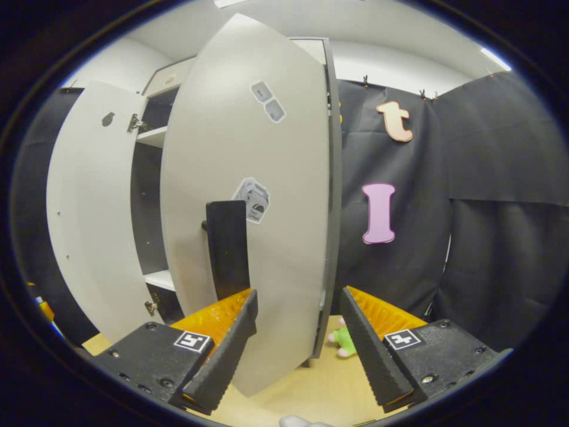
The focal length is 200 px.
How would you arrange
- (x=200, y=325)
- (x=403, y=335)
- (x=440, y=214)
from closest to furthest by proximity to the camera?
(x=403, y=335) → (x=200, y=325) → (x=440, y=214)

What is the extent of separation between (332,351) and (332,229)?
54.4cm

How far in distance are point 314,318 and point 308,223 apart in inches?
9.39

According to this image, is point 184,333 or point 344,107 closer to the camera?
point 184,333

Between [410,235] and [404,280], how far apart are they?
0.955ft

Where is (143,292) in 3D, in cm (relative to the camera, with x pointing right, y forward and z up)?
(-41.2, 38.6, -25.4)

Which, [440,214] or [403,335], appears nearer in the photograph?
[403,335]

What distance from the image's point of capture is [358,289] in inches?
34.04

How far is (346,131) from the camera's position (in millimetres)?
837

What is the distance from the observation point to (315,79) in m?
0.27

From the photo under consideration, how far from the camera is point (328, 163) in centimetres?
30.8

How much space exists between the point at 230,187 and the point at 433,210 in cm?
101.0

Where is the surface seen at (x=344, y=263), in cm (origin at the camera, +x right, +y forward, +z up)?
(29.5, 86.6, -27.5)

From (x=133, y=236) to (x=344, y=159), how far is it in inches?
36.13

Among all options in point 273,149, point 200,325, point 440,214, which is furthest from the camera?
point 440,214

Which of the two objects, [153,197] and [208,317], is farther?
[153,197]

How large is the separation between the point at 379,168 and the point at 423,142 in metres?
0.35

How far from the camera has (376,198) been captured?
0.83 metres

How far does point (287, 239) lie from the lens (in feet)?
0.91

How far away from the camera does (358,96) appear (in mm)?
803

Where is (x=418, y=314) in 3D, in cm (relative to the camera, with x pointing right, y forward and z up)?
(85.6, 81.9, -73.7)

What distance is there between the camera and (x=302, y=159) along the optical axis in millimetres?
277

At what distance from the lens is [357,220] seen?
85.0 centimetres
